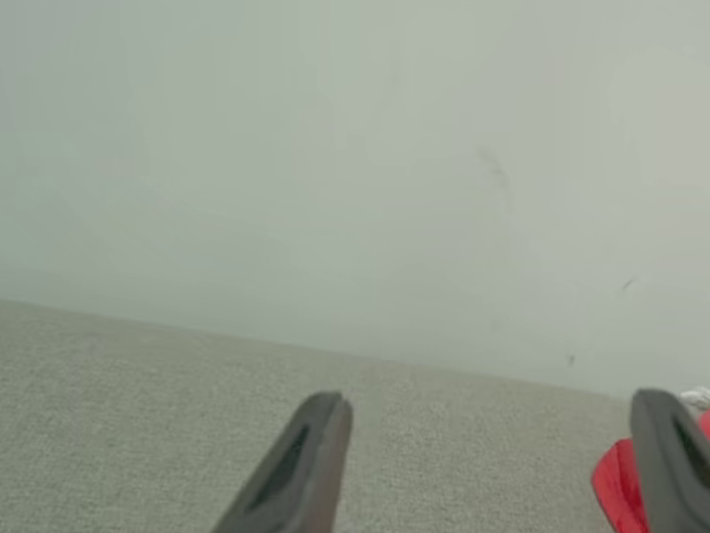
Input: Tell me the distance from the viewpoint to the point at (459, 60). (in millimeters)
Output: 598 mm
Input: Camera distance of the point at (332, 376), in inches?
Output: 15.2 in
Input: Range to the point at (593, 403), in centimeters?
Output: 41.7 cm
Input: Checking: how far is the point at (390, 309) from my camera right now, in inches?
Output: 26.4 in
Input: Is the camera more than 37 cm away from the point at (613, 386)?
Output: yes
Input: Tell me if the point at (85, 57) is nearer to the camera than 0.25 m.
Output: no
